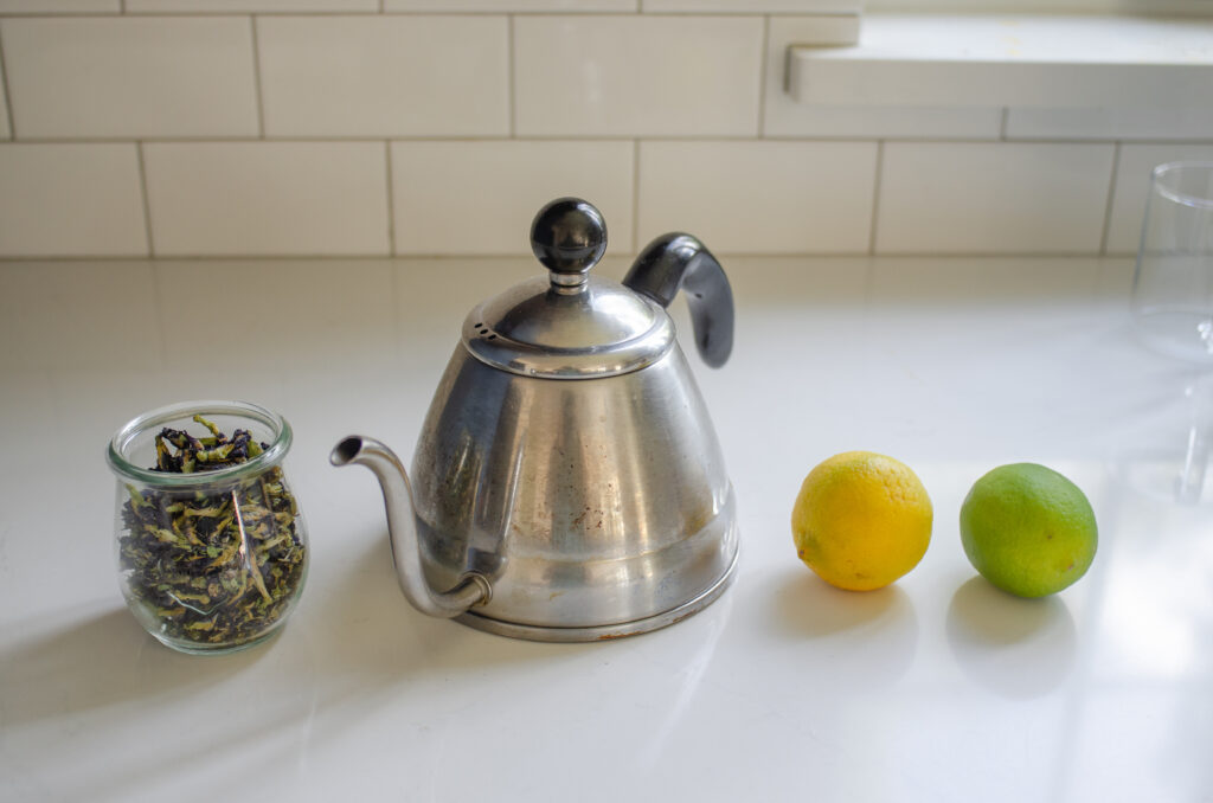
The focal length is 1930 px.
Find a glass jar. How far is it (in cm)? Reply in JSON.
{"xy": [206, 525], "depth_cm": 97.9}
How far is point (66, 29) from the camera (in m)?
1.477
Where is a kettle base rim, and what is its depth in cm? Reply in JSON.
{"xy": [602, 630], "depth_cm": 103.0}
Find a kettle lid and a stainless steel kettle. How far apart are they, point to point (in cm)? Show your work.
Kettle lid: at (568, 309), depth ≈ 102.1 cm
Stainless steel kettle: at (570, 449), depth ≈ 99.9 cm
Difference in the image plane ≈ 7.3 cm
Depth difference = 102.1 − 99.9 = 2.2 cm
Total distance = √(difference in the image plane² + depth difference²) = √(7.3² + 2.2²) = 7.6 cm
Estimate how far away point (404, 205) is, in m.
1.562
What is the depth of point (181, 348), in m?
1.384
